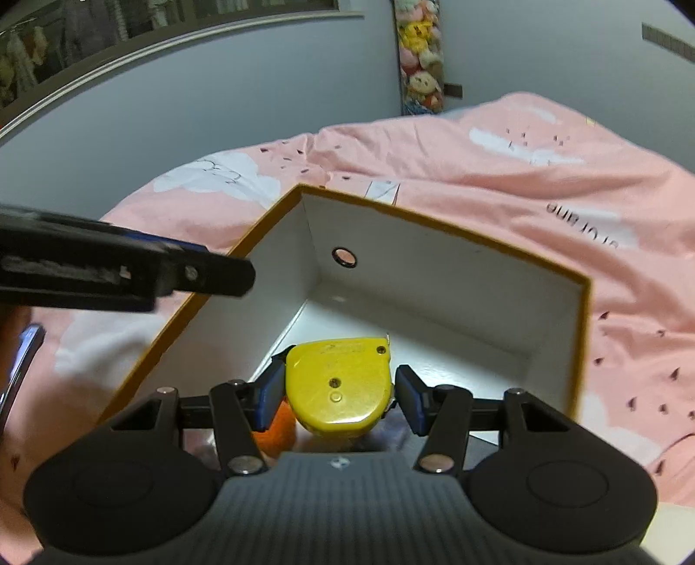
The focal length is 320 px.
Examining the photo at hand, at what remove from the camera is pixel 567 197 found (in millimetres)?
369

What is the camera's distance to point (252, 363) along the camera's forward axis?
260 millimetres

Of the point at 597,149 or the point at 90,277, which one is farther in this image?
the point at 597,149

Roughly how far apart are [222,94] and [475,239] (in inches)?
51.83

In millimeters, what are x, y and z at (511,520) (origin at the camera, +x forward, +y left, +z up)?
(40, -29, -38)

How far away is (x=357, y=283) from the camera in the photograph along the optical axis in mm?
291

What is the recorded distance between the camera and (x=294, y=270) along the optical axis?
0.882 feet

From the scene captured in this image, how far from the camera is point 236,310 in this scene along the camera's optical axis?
0.218m

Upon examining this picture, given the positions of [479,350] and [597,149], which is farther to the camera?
[597,149]

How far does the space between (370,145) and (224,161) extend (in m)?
0.238

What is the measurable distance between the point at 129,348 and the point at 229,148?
1.266m

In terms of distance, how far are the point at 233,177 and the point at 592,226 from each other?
496 millimetres

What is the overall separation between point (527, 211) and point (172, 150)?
1.241m

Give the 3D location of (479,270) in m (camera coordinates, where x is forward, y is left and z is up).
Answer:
(0.205, -0.092, 0.017)

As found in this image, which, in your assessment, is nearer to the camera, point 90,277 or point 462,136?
point 90,277

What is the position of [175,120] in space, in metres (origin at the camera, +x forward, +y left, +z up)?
(1.011, 0.643, 0.674)

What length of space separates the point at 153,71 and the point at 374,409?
1.327 m

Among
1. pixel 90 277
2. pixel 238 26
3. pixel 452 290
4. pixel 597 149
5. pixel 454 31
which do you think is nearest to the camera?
pixel 90 277

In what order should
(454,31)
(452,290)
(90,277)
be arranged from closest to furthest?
1. (90,277)
2. (452,290)
3. (454,31)

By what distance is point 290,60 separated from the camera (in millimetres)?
1195

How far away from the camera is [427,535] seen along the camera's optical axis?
3.8cm

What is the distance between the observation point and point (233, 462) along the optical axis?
57mm

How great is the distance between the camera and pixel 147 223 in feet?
0.972
